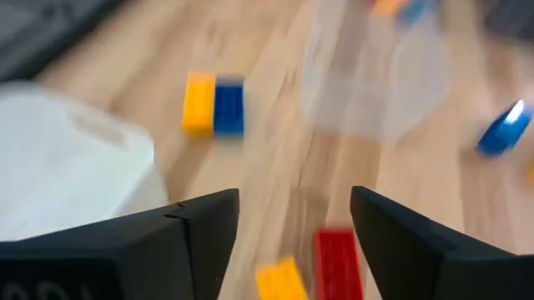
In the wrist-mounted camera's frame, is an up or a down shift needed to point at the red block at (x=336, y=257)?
down

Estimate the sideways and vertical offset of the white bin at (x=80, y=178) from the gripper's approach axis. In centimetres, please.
19.1 centimeters to the left, then 5.5 centimeters down

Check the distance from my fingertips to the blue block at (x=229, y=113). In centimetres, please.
~19.6 centimeters

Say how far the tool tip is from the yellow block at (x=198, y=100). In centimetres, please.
~22.0 centimeters

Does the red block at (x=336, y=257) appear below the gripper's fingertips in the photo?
yes

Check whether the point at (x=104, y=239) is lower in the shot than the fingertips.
yes

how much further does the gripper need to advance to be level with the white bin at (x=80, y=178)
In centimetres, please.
~13.4 centimeters

